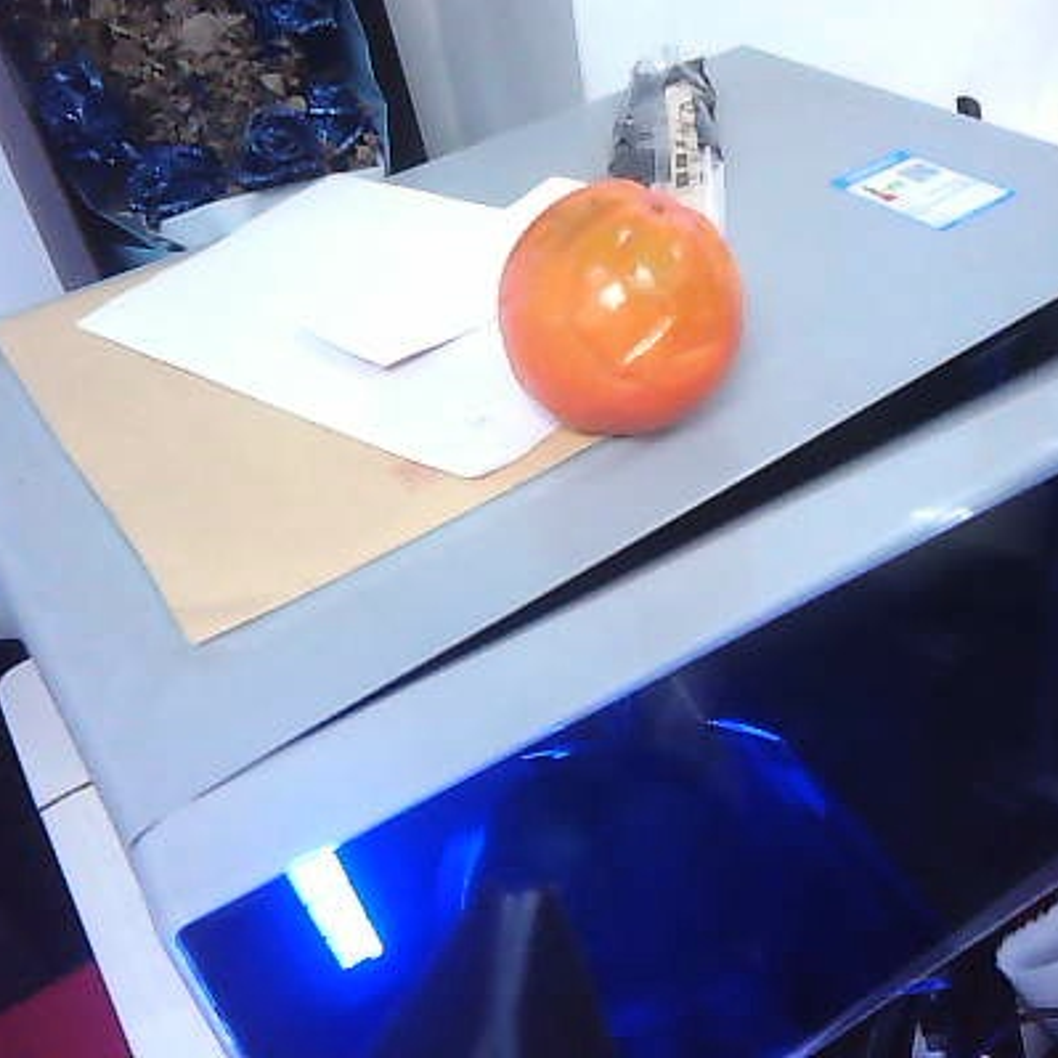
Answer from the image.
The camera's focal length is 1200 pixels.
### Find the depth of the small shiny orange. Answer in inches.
13.6 inches

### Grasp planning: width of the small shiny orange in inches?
2.9 inches

